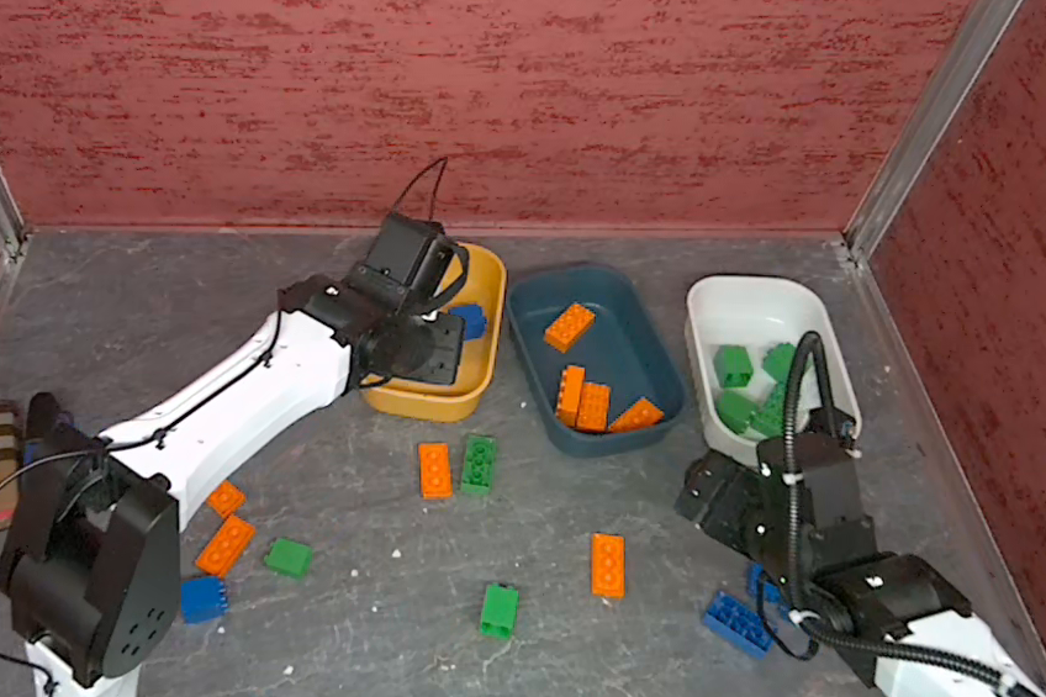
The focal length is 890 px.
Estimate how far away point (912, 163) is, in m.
1.147
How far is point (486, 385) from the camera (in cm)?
100.7
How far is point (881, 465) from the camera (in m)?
1.017
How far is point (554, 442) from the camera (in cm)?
102.4
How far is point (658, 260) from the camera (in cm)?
121.7
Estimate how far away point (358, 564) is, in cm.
93.5
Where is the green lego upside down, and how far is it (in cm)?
(481, 452), 100.3 cm
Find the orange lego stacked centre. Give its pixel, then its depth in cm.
(569, 389), 104.7 cm
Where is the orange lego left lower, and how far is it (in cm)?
(221, 553), 93.6 cm
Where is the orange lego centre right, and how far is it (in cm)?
(643, 413), 104.3 cm
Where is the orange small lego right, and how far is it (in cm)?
(593, 415), 104.1 cm
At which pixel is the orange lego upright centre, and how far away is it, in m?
(437, 476), 0.994 m
